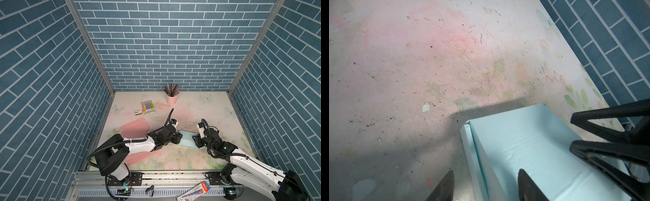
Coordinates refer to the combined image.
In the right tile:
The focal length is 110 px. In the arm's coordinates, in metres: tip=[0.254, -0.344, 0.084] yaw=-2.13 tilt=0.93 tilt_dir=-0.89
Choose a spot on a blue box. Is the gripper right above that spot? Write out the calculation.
Blue box: at (529, 147)
Spot straight below the gripper: (462, 169)
Gap right in the image ≈ 0.058 m
Gap up in the image ≈ 0.022 m
Image right, in the arm's axes = (cos(yaw), sin(yaw)) = (cos(-2.13), sin(-2.13)) = (-0.531, -0.848)
Image up, in the arm's axes = (-sin(yaw), cos(yaw)) = (0.848, -0.531)
Move = gap right × image right + gap up × image up = 0.058 × (-0.531, -0.848) + 0.022 × (0.848, -0.531) = (-0.012, -0.061) m
Target = tip + move = (0.254, -0.344) + (-0.012, -0.061) = (0.242, -0.405) m
Distance to move = √((-0.012)² + (-0.061)²) = 0.062 m
Lined up (within 0.02 m)? 0.062 ≥ 0.02, so no
